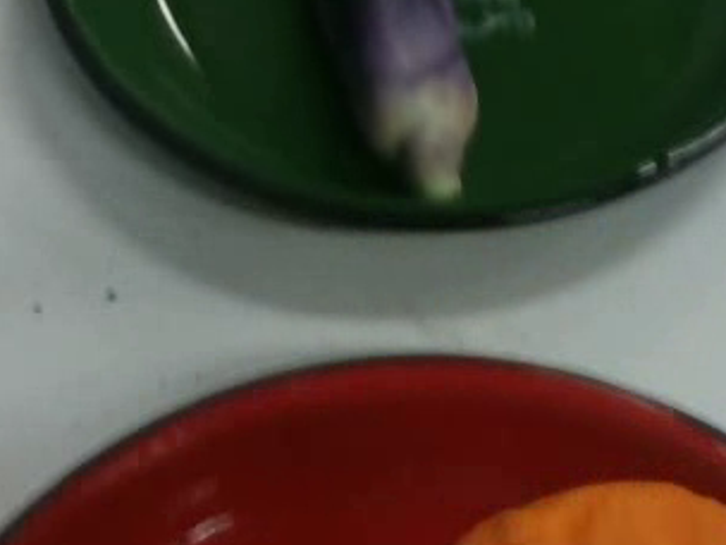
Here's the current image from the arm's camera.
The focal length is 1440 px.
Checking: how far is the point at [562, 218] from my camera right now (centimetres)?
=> 39 centimetres
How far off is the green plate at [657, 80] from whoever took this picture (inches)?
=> 16 inches
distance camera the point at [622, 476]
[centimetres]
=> 32 centimetres
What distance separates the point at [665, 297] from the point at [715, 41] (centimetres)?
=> 8 centimetres
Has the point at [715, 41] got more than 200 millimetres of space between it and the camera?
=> yes
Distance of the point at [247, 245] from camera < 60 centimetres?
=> yes
